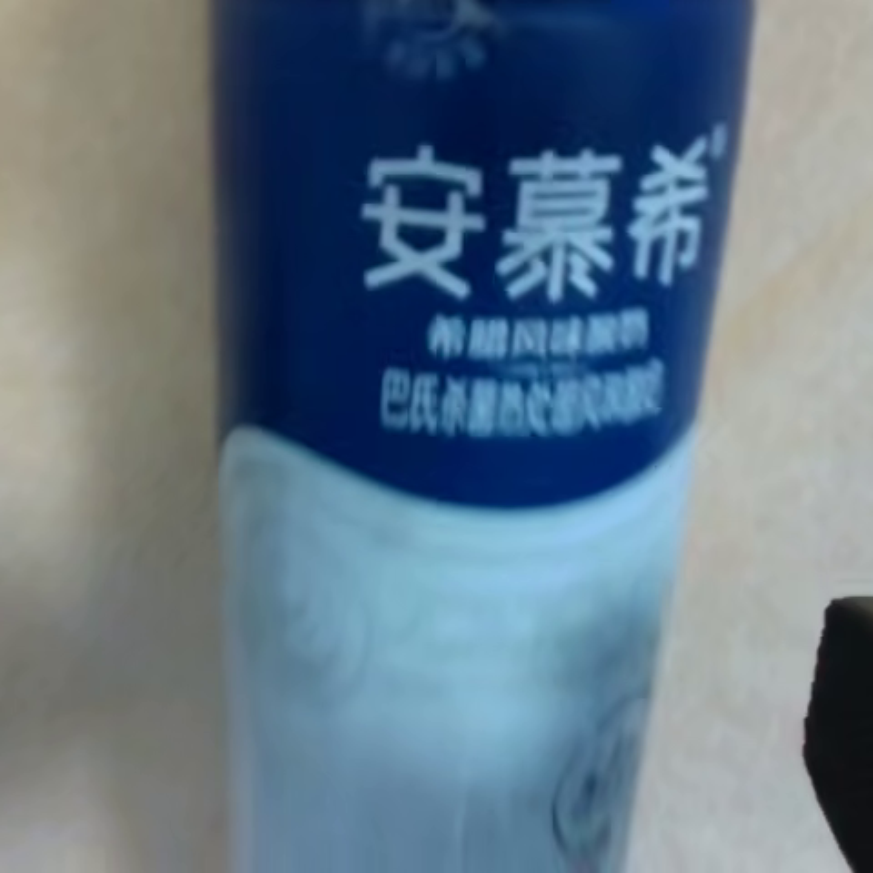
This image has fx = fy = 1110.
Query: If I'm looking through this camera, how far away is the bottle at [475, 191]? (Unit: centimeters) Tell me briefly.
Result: Close to 8cm.
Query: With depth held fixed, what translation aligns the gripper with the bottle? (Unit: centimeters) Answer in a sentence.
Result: Slide 1cm right and 6cm up.
